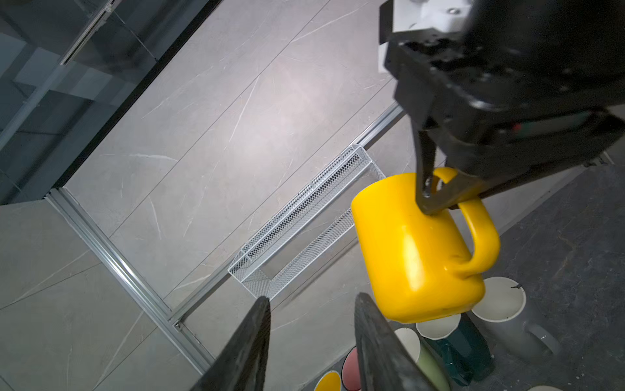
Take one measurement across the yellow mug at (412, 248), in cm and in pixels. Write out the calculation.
Physical size ≈ 8.6 cm
Opposite edges: (365, 261), (494, 226)
Apparent size = √((494 − 365)² + (261 − 226)²) = 134 px
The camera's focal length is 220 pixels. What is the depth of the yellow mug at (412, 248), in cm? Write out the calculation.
Distance = focal length × physical size ÷ apparent size = 220 × 8.6 ÷ 134 = 14.1 cm
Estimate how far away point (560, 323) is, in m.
0.36
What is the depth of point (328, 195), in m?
0.60
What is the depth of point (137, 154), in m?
0.69
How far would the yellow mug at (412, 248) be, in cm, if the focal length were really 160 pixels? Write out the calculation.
Distance = focal length × physical size ÷ apparent size = 160 × 8.6 ÷ 134 = 10.3 cm
